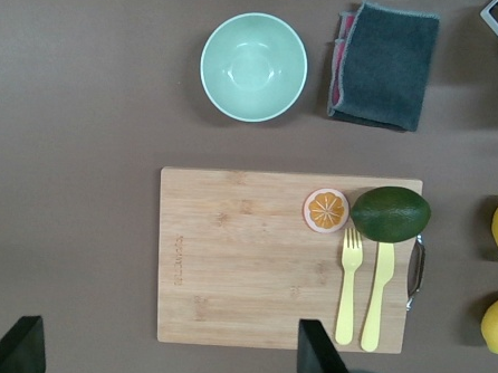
<question>Does the cutting board located at (x=247, y=270) sit on the left-hand side of the gripper in this picture?</question>
<answer>no</answer>
<question>State the distance between the gripper fingertips and the blue bowl located at (x=254, y=59).</question>
<answer>about 410 millimeters</answer>
<question>Moving forward 190 millimeters along where it's aimed, does the hand stay short of the cutting board located at (x=247, y=270)?</question>
<answer>yes</answer>
